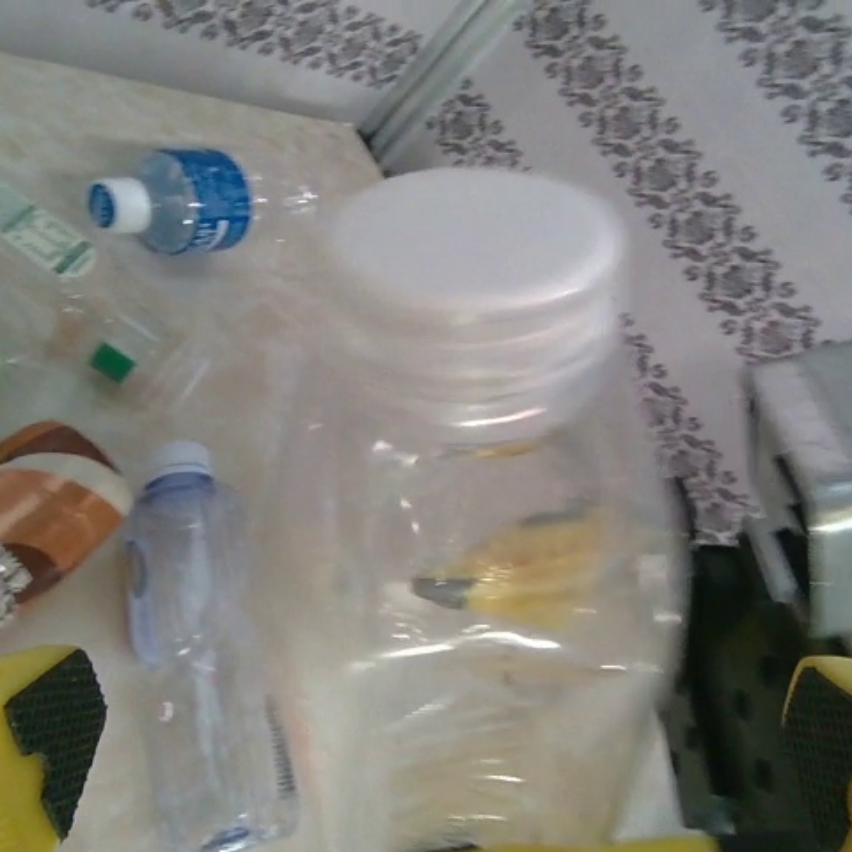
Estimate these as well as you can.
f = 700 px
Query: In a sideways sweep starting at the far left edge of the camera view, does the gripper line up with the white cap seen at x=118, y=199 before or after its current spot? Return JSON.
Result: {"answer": "before"}
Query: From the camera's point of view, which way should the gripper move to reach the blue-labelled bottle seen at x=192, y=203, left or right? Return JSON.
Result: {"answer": "left"}
